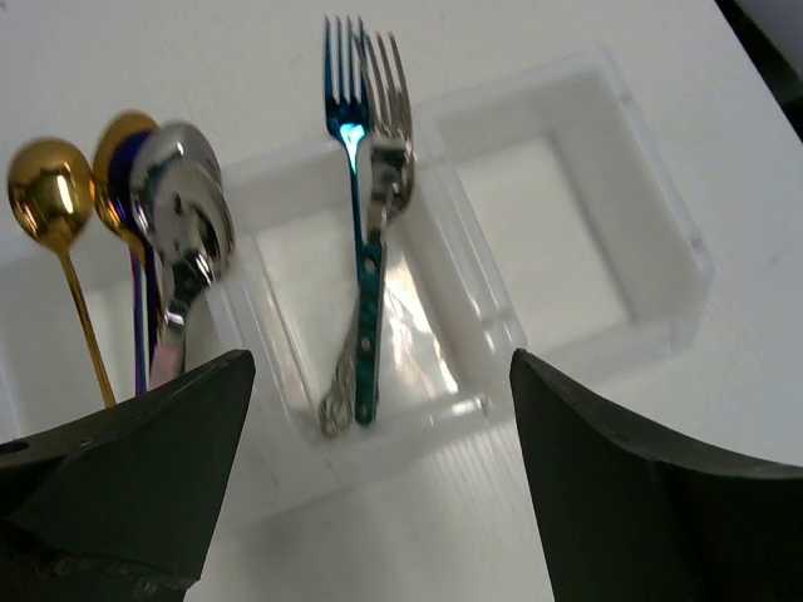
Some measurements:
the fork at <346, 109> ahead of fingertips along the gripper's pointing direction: 152 millimetres
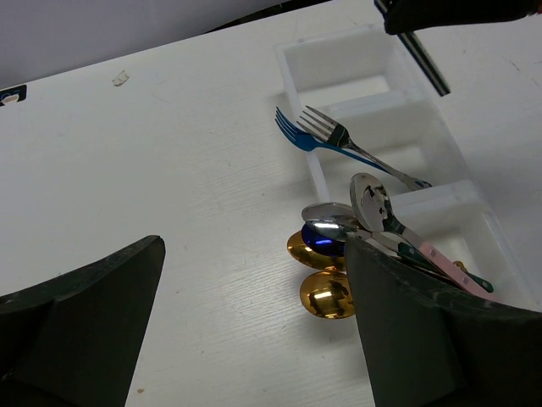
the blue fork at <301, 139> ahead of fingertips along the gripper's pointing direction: 183 millimetres
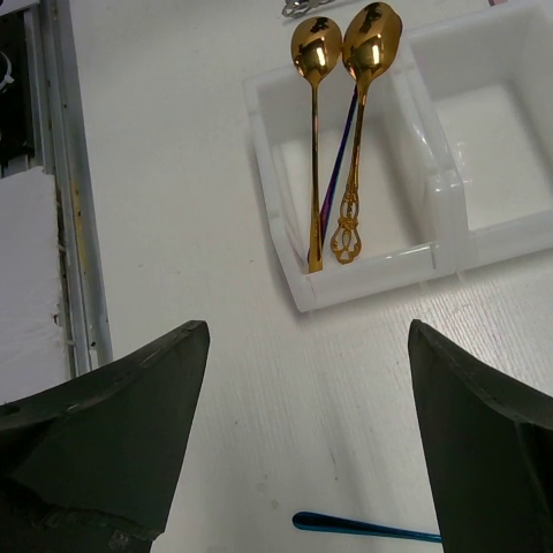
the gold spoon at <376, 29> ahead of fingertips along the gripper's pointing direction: 274 millimetres
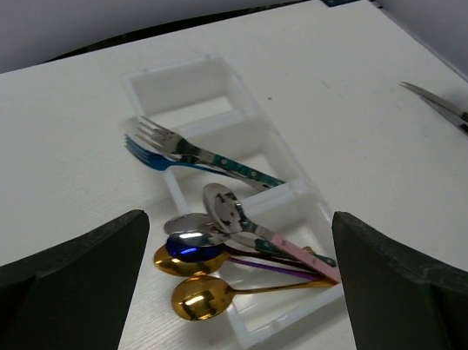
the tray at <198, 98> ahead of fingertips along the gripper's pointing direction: 354 millimetres
